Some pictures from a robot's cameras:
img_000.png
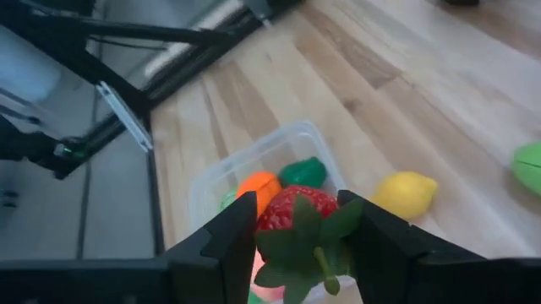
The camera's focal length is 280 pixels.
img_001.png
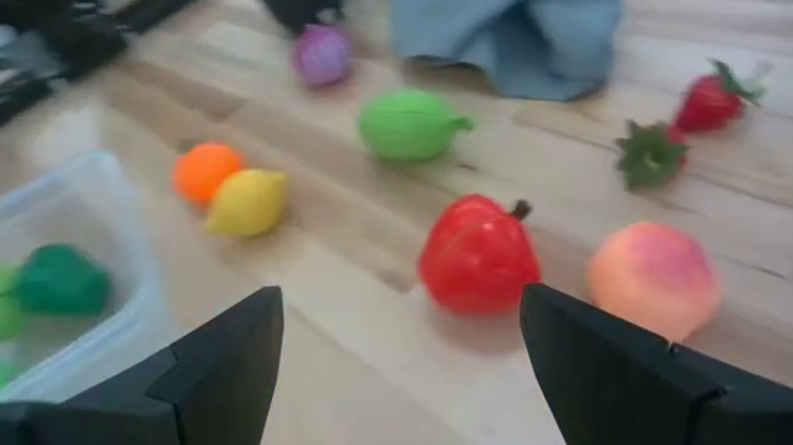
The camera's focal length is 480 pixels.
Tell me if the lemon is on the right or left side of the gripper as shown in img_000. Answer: Right
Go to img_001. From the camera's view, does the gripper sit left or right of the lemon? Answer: Right
